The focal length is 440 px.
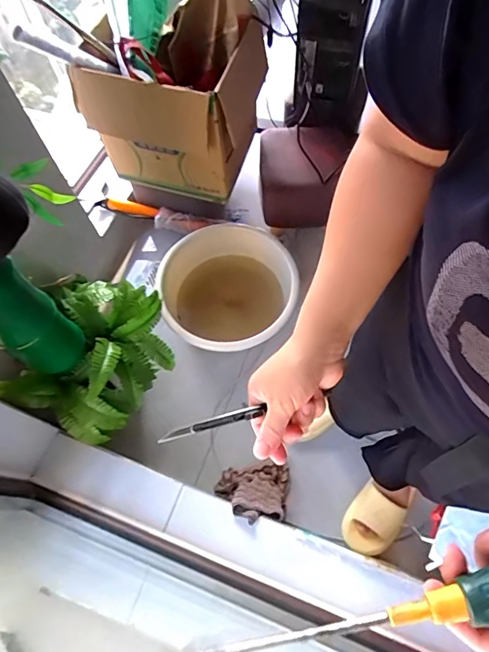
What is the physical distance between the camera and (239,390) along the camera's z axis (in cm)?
117.8

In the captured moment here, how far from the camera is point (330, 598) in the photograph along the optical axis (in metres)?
0.884

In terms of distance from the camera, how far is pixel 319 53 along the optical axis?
106.4 cm

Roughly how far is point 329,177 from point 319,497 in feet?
2.706

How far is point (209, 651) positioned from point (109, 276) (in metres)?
0.982

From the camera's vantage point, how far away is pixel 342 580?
88.6 cm

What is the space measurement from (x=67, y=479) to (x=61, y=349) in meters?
0.292

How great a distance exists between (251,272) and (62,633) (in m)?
0.973

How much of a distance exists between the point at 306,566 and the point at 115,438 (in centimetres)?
50.6

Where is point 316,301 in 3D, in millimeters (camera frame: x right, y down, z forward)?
(62, -21, 370)

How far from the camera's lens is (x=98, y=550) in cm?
91.8

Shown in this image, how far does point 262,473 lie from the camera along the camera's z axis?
3.515 ft

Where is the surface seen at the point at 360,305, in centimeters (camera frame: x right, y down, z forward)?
(10.0, -1.8, 37.5)

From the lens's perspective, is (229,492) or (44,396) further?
(229,492)

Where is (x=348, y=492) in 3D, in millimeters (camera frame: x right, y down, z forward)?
(248, 395, 1072)

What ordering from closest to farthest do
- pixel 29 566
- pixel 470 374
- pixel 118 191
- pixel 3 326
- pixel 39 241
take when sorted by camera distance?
pixel 470 374 < pixel 3 326 < pixel 29 566 < pixel 39 241 < pixel 118 191

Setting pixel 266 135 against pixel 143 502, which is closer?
pixel 143 502

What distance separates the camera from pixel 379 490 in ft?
3.424

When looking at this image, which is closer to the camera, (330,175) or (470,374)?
(470,374)

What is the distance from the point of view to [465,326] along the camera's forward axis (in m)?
0.234

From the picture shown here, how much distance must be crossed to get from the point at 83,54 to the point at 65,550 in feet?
3.320

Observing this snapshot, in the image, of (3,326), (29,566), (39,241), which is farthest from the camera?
(39,241)

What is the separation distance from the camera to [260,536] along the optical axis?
91.6 centimetres
